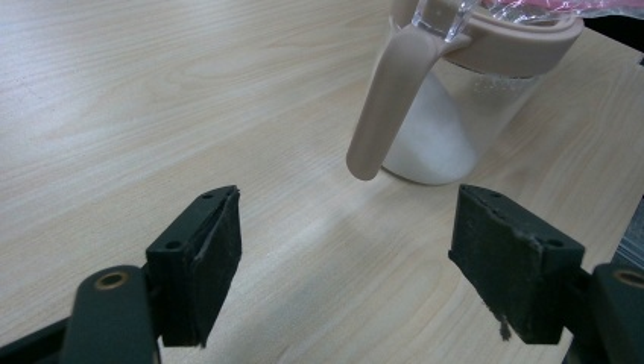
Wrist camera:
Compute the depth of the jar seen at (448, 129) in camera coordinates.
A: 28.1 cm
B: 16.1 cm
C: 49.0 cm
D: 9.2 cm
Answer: B
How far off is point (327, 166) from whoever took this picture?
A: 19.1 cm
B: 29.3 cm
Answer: A
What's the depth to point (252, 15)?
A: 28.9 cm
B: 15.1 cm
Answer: A
